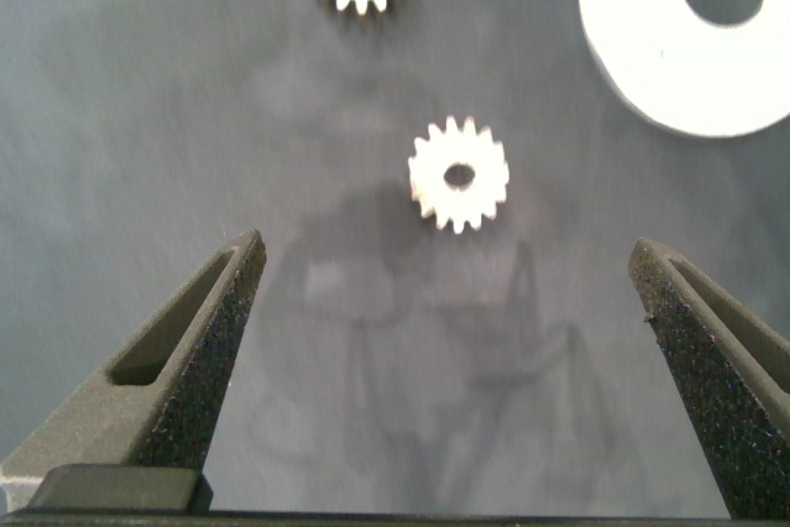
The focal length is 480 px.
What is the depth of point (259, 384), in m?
0.223
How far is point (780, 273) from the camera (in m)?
0.246
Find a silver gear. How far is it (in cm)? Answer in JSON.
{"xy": [458, 147], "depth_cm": 19.6}
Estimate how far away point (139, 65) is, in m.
0.199
